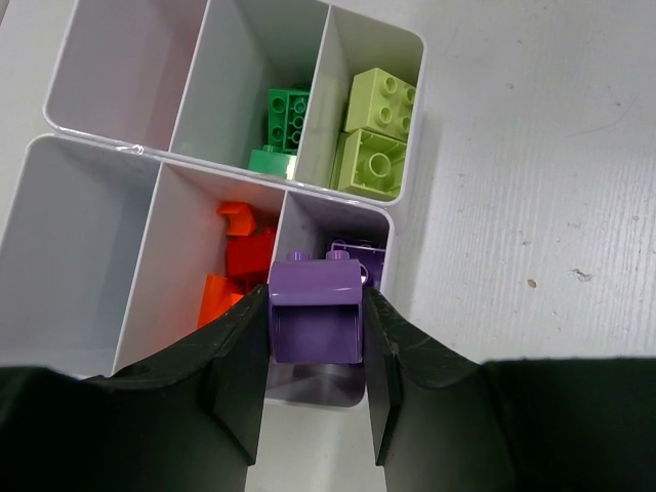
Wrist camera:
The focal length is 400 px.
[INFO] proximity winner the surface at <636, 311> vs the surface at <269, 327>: surface at <269, 327>
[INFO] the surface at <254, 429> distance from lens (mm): 113
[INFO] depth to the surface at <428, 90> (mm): 272
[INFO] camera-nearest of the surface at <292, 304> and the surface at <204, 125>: surface at <292, 304>
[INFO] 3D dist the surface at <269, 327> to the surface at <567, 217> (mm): 197
